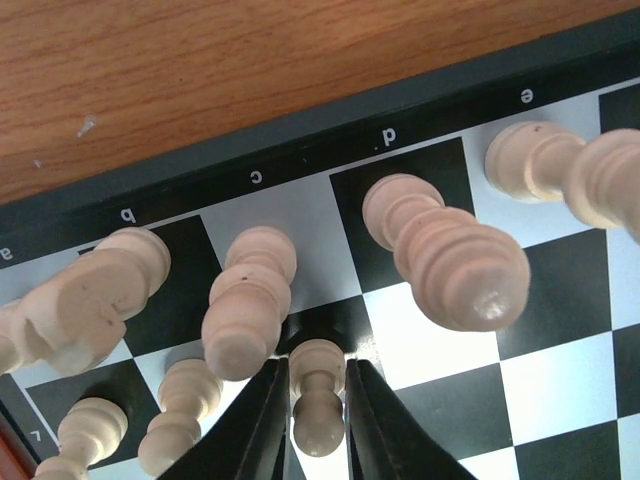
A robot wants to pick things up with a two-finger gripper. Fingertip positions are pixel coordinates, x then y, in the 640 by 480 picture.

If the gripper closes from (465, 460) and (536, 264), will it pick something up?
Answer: No

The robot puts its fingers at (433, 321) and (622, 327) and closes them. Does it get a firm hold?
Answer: No

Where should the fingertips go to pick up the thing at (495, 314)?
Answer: [[350, 292], [493, 153]]

